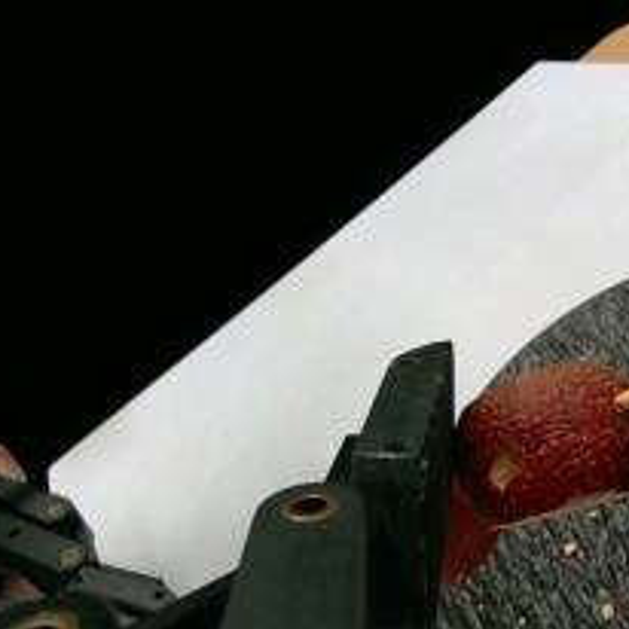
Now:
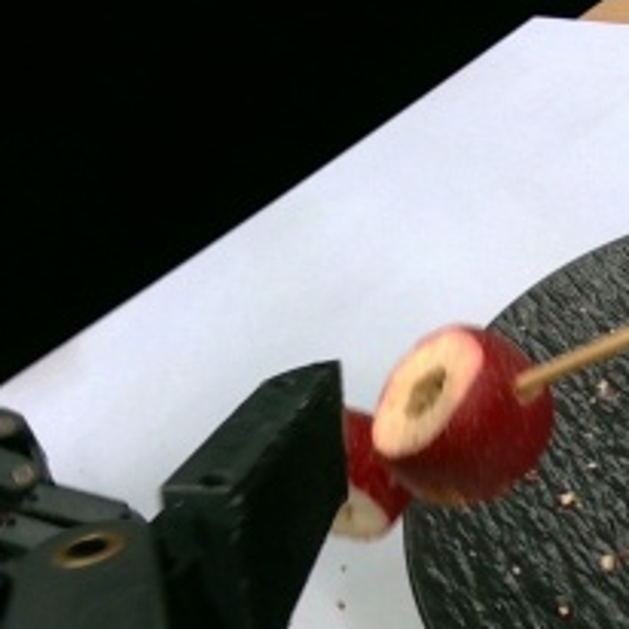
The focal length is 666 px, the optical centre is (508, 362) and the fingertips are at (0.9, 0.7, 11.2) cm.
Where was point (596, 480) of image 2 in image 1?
[598, 529]
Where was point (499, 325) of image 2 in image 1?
[502, 377]
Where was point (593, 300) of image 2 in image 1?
[592, 348]
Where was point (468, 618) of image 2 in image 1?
out of view
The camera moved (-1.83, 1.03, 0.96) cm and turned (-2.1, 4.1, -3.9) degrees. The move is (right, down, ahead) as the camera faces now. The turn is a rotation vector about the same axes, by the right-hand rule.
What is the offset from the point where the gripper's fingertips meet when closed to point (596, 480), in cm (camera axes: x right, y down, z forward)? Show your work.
Match in image 1: (598, 529)
Lens distortion: small
With the camera's turn undone = (598, 529) rotated by (2.1, -4.1, 3.9) degrees = (539, 506)
Shift in x = 539 - 596 = -57 px
Pixels from centre = 539 - 508 = 31 px
Depth = (focal length * move right - pixels from centre * move ahead) / shift = (666 * (-1.83) - 31 * 0.96) / (-57) = (-1218.78 - 29.76) / (-57) = -1248.54 / (-57) = 21.9 cm
Right of the camera = (x - centre x) * depth / focal length = (596 - 508) * 21.9 / 666 = 2.9 cm
Down from the camera = (y - centre y) * depth / focal length = (480 - 362) * 21.9 / 666 = 3.9 cm
From the fingertips = (right, down, depth) - fingertips = (2.9, 3.9, 21.9) - (0.9, 0.7, 11.2) = (2.0, 3.2, 10.7) cm
Is that point where the fingertips would close? no
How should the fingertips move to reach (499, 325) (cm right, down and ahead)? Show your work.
Match in image 1: (502, 377)
Lens distortion: small
With the camera's turn undone = (502, 377) rotated by (2.1, -4.1, 3.9) degrees = (454, 351)
Shift in x = 454 - 499 = -45 px
Pixels from centre = 454 - 508 = -54 px
Depth = (focal length * move right - pixels from centre * move ahead) / shift = (666 * (-1.83) - (-54) * 0.96) / (-45) = (-1218.78 - (-51.84)) / (-45) = -1166.94 / (-45) = 25.9 cm
Right of the camera = (x - centre x) * depth / focal length = (499 - 508) * 25.9 / 666 = -0.3 cm
Down from the camera = (y - centre y) * depth / focal length = (325 - 362) * 25.9 / 666 = -1.4 cm
From the fingertips = (right, down, depth) - fingertips = (-0.3, -1.4, 25.9) - (0.9, 0.7, 11.2) = (-1.2, -2.1, 14.7) cm
Is that point where the fingertips would close? no
